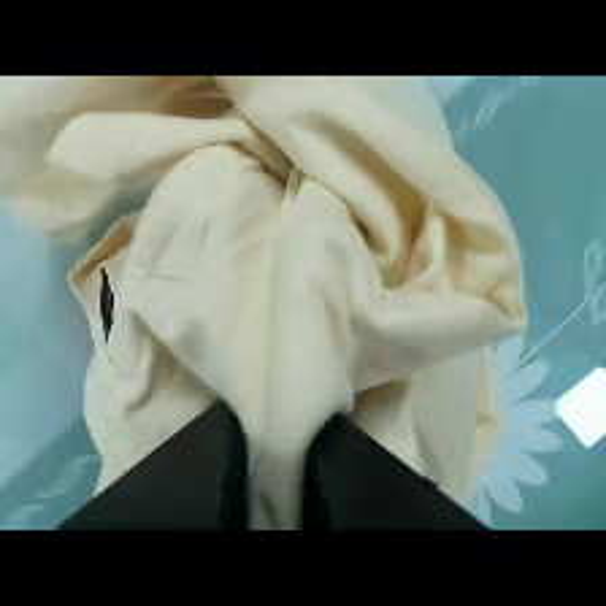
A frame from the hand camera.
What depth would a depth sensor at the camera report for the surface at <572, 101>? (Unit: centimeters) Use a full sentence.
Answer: The picture puts the surface at <572, 101> at a depth of 35.3 cm.
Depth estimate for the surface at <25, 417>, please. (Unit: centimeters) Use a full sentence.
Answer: Measured from the camera, the surface at <25, 417> is 31.3 cm away.
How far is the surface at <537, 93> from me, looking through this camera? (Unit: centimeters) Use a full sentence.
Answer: The surface at <537, 93> has a depth from the camera of 35.0 cm.
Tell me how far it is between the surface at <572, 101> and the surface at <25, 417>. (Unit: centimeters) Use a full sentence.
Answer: The vector from the surface at <572, 101> to the surface at <25, 417> has a length of 32.9 cm.
